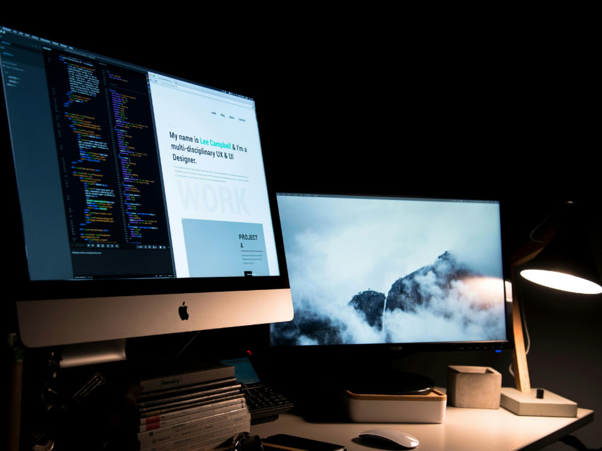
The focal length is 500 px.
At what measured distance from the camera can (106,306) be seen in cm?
75

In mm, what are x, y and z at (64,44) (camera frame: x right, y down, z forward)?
(-370, -284, 792)

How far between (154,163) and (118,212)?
0.11 meters

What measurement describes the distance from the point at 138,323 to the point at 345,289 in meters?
0.59

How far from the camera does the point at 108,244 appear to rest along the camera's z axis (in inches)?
30.4

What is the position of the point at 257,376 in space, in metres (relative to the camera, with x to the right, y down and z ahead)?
(-0.10, 0.34, 1.13)

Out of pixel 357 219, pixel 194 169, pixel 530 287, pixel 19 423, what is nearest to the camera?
pixel 19 423

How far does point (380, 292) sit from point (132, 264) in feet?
2.20

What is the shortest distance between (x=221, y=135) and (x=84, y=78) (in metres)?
0.27

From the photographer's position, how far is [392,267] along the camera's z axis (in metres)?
1.28

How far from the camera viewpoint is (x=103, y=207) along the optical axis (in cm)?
77

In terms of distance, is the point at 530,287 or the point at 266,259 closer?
the point at 266,259

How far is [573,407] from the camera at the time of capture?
120cm

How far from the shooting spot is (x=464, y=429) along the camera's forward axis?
103 cm

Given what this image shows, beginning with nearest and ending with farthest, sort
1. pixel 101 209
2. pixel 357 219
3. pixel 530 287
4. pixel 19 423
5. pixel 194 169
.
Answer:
pixel 19 423 → pixel 101 209 → pixel 194 169 → pixel 357 219 → pixel 530 287

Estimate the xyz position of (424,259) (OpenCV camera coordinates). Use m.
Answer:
(0.32, 0.09, 1.31)

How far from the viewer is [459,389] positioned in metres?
1.23

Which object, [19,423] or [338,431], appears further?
[338,431]

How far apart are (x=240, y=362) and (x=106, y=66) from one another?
0.70m

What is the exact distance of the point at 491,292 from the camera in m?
1.36

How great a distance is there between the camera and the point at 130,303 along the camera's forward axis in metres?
0.77

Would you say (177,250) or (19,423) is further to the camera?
(177,250)

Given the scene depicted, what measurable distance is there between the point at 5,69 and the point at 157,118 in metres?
0.24
